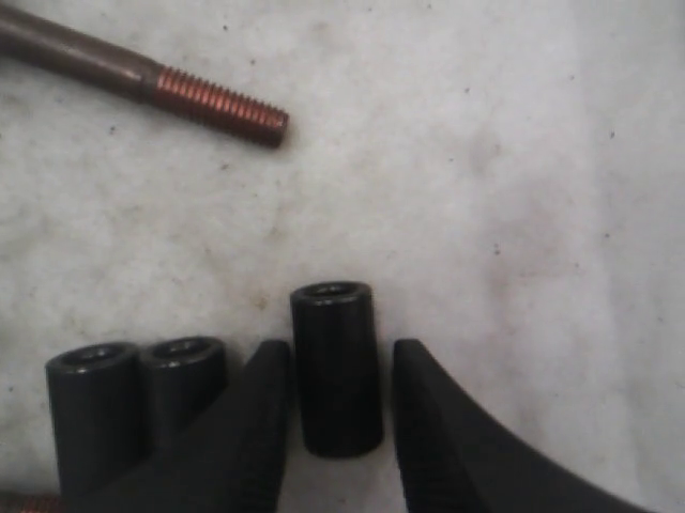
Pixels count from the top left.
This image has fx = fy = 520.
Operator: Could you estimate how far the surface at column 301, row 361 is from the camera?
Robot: That's 0.109 m.
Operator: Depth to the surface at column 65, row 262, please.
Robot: About 0.113 m.
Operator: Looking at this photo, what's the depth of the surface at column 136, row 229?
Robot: Maybe 0.114 m.
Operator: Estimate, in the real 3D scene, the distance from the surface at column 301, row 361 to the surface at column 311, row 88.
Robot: That's roughly 0.059 m.
